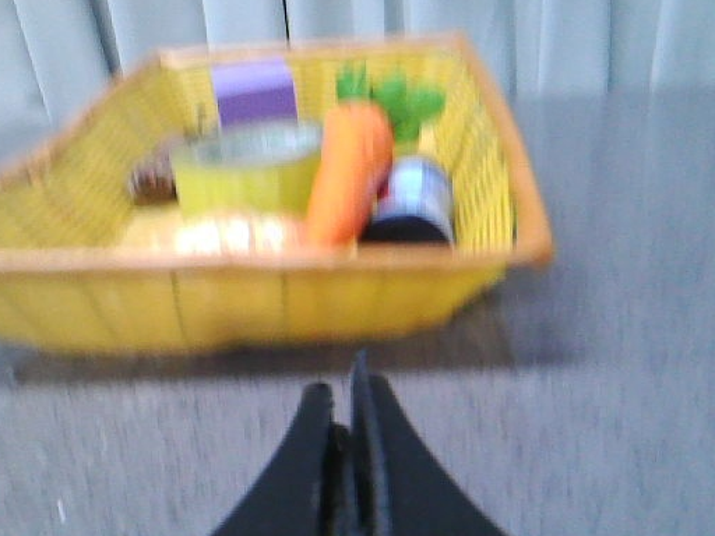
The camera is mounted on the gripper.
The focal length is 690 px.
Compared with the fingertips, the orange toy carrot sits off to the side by 0.6 cm to the right.
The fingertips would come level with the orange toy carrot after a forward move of 25.0 cm.
